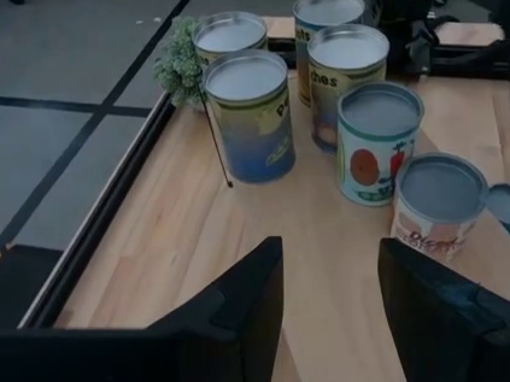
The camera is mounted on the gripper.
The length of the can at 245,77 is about 112 millimeters.
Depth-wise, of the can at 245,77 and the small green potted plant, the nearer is the can.
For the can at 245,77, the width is 59 millimeters.
